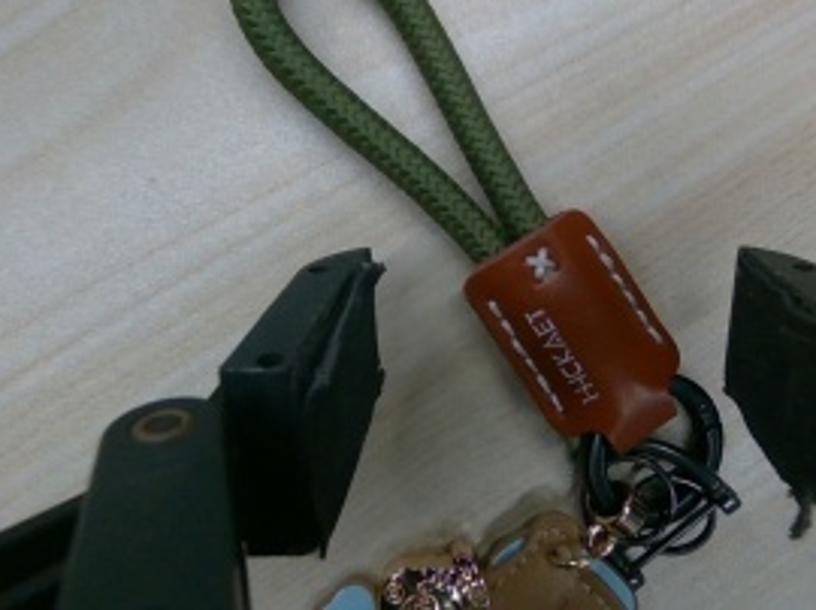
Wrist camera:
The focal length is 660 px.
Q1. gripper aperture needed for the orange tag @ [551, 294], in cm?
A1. 2.3 cm.

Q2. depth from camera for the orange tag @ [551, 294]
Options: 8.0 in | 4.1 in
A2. 4.1 in

